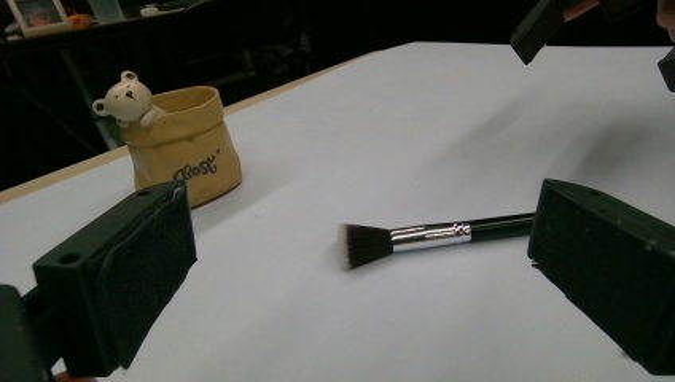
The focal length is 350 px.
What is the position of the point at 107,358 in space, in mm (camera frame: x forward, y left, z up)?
(63, 43, -31)

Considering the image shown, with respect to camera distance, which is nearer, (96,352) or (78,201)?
(96,352)

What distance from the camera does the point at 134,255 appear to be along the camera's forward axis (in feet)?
0.228

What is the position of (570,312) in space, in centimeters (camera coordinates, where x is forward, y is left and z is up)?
(16.3, -11.1, -5.8)

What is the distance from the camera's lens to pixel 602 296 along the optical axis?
0.235 feet

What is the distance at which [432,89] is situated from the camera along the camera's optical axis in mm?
447

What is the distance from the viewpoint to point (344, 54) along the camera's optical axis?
5.288 feet

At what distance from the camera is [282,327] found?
0.175 metres

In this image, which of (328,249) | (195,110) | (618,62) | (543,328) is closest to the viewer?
(543,328)

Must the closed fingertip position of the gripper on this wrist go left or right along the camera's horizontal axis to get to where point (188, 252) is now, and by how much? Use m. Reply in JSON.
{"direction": "left", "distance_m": 0.049}

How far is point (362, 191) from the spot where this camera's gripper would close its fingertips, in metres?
0.158

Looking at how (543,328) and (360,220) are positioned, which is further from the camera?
(360,220)

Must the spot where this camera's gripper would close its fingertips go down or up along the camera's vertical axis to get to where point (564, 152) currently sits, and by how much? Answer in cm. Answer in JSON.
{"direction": "up", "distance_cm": 3.4}

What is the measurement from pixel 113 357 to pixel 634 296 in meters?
0.099

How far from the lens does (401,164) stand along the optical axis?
0.973 ft

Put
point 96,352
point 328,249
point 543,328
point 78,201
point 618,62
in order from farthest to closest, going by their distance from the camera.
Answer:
point 618,62
point 78,201
point 328,249
point 543,328
point 96,352

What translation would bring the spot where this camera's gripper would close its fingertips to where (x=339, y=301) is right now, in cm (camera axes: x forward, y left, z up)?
(7.3, 0.9, -5.7)

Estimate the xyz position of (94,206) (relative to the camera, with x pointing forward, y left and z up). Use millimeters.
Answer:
(301, 213, -13)

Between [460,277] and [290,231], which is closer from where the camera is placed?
[460,277]

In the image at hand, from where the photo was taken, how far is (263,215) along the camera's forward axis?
0.258 meters

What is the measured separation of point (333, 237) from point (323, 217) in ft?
0.080

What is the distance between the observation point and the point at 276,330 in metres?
0.174

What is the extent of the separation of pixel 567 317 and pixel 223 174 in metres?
0.243

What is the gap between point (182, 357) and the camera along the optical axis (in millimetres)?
166

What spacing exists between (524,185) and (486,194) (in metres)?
0.031

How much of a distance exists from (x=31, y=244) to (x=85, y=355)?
27.6cm

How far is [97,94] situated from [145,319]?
167.5 centimetres
